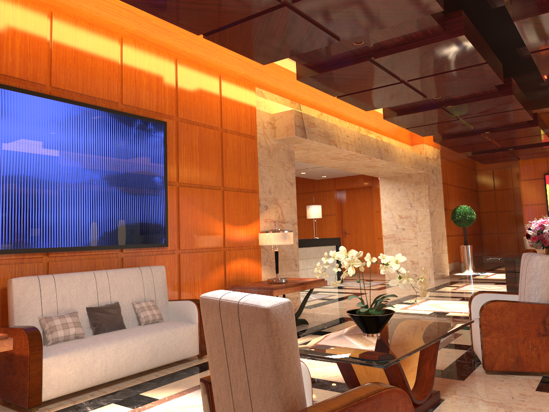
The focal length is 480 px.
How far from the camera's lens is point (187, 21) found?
180 inches

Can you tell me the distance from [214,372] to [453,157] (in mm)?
15217

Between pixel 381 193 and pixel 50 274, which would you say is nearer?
pixel 50 274

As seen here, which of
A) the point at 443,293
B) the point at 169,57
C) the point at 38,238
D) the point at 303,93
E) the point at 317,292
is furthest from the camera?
the point at 317,292

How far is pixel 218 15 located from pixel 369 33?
1.74 metres

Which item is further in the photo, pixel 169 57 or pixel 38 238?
pixel 169 57

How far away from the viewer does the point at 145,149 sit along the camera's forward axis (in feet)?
17.3

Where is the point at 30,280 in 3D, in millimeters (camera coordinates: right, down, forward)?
(-2021, 776, 3931)

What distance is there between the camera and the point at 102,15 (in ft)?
16.7

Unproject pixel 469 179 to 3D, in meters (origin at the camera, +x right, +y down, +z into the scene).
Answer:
(7.02, -0.27, 17.11)

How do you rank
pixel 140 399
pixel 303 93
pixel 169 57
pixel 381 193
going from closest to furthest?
1. pixel 140 399
2. pixel 169 57
3. pixel 303 93
4. pixel 381 193

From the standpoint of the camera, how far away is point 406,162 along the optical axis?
36.6 ft

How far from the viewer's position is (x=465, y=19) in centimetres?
524

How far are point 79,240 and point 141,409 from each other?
1.81 meters

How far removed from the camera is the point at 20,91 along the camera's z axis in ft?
13.8

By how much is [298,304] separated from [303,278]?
1093mm

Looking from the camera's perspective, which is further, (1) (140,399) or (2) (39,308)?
(2) (39,308)

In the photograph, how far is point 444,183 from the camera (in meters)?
14.7

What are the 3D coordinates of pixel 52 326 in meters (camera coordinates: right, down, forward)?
(-1.80, 1.13, 3.85)

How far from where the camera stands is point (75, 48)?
4751 mm

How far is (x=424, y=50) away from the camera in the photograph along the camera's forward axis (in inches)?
217

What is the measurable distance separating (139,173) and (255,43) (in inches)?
74.4

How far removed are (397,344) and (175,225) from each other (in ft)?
10.8
